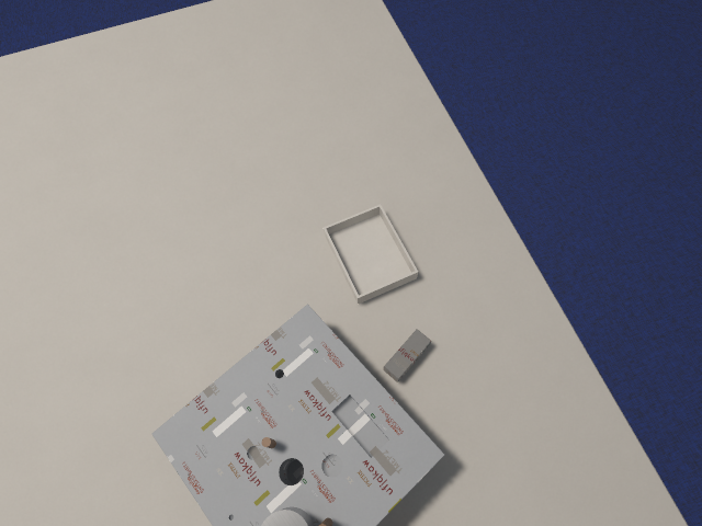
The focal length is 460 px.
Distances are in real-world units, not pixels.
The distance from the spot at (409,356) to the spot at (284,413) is 15.2 cm.
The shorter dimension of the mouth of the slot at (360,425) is 2.4 cm.
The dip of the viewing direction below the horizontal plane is 65°.
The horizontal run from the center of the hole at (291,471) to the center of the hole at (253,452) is 4.0 cm.
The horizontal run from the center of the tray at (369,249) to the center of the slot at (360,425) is 21.1 cm.
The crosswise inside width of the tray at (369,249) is 7.5 cm.
